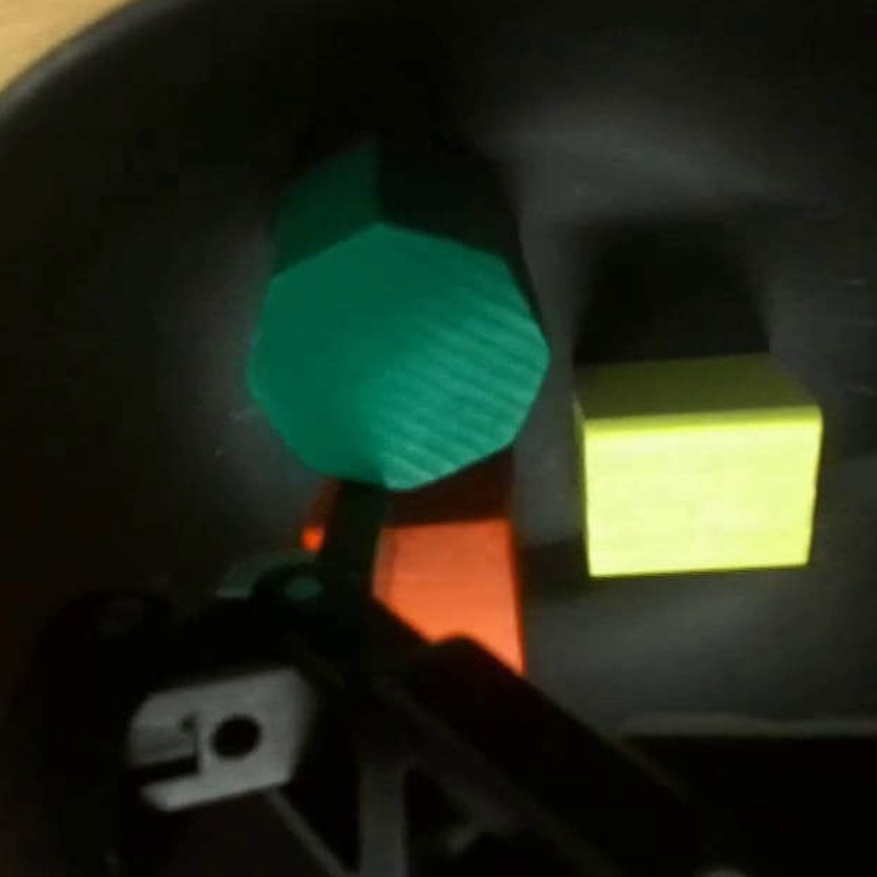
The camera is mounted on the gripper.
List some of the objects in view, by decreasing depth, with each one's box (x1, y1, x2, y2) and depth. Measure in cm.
- yellow block: [578, 356, 822, 578], 14.9 cm
- green octagonal block: [248, 142, 549, 490], 12.4 cm

